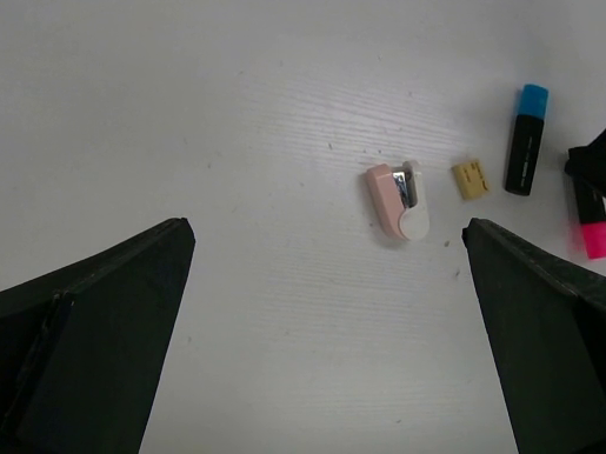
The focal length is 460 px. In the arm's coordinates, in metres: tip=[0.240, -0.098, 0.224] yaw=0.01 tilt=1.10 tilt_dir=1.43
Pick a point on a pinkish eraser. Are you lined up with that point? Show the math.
Pinkish eraser: pixel (598, 245)
Going straight down, the gripper lands at: (263, 252)
Offset right in the image ≈ 0.301 m
Offset up in the image ≈ 0.005 m
Image right, in the arm's axes = (cos(yaw), sin(yaw)) = (cos(0.01), sin(0.01)) = (1.000, 0.010)
Image up, in the arm's axes = (-sin(yaw), cos(yaw)) = (-0.010, 1.000)
Move = offset right × image right + offset up × image up = 0.301 × (1.000, 0.010) + 0.005 × (-0.010, 1.000) = (0.301, 0.008) m
Goal = tip + move = (0.240, -0.098) + (0.301, 0.008) = (0.541, -0.090) m
Distance to move = √(0.301² + 0.008²) = 0.301 m
Lined up (within 0.02 m)? 0.301 ≥ 0.02, so no
